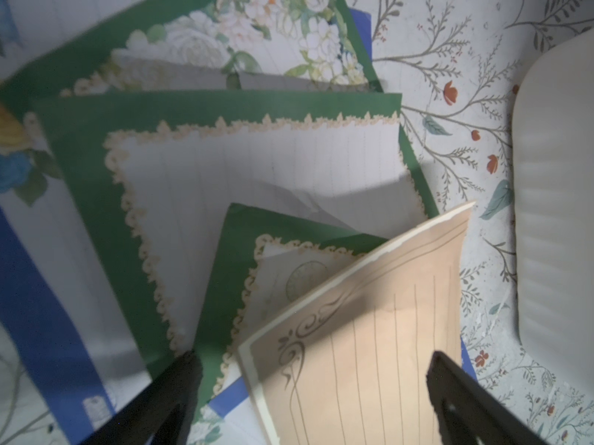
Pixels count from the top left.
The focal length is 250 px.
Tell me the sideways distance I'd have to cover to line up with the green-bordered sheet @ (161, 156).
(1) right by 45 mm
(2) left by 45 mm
2
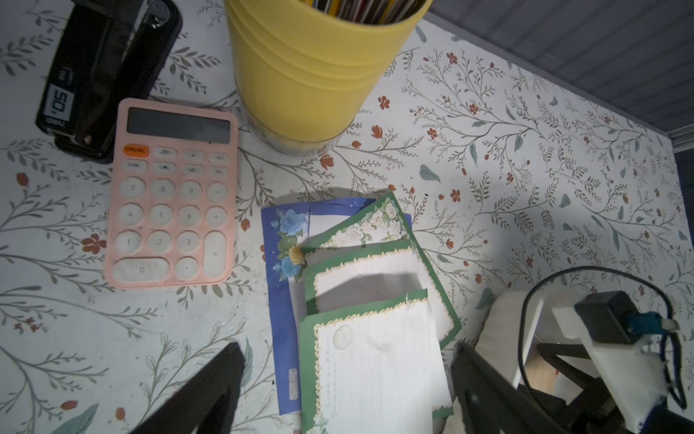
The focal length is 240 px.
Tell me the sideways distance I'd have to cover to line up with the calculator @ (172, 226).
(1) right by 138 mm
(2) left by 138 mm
2
